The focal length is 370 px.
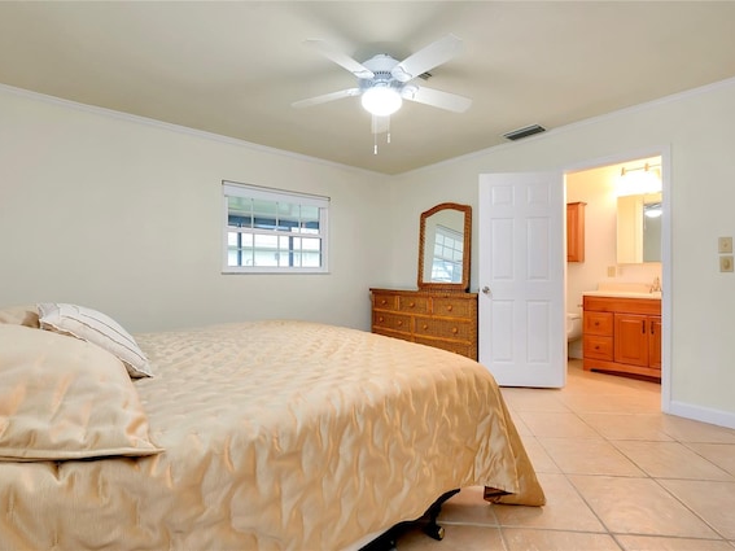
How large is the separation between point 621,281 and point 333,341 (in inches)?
156

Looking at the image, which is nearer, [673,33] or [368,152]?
[673,33]

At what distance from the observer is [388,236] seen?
494cm

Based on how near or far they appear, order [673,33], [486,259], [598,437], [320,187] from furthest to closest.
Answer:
[320,187]
[486,259]
[598,437]
[673,33]

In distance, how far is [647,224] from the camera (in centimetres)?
416

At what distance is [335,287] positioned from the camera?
14.5 ft

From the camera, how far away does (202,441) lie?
89 centimetres

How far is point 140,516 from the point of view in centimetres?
78

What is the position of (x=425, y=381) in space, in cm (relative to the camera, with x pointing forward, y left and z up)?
(140, -22, -40)

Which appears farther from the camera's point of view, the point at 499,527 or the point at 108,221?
the point at 108,221

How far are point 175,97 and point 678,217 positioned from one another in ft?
12.6

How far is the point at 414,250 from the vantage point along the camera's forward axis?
15.4 ft

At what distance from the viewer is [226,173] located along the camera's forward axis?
3591mm

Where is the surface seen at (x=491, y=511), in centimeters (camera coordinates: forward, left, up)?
(166, -56, -106)

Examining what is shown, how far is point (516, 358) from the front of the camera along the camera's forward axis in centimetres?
351

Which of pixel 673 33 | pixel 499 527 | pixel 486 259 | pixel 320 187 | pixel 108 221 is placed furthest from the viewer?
pixel 320 187

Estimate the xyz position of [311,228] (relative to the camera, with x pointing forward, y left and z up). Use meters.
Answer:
(4.30, 0.65, 0.54)

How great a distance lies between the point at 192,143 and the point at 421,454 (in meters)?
3.29

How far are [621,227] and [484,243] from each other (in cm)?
196

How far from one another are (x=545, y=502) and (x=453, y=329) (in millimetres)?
2124

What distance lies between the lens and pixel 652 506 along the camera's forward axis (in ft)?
5.47

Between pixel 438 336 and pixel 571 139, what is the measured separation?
2211 millimetres

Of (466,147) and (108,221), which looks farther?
(466,147)
